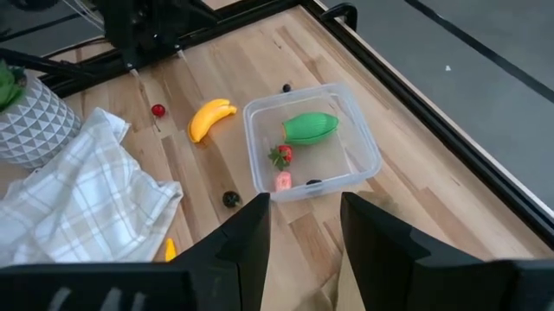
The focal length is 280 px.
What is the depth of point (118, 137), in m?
0.502
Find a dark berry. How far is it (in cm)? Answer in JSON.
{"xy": [231, 198], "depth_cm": 41.0}
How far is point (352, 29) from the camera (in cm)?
59.3
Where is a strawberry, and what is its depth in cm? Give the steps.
Pixel: (280, 155)
Opposite edges: (268, 158), (291, 158)
Size in pixels = 291 - 268 = 23 px
True size ≈ 3.7 cm
Distance = focal length * true size / size in pixels = 280 * 3.7 / 23 = 45.0 cm
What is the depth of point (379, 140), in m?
0.455
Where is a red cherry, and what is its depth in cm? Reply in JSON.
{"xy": [158, 109], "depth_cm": 51.8}
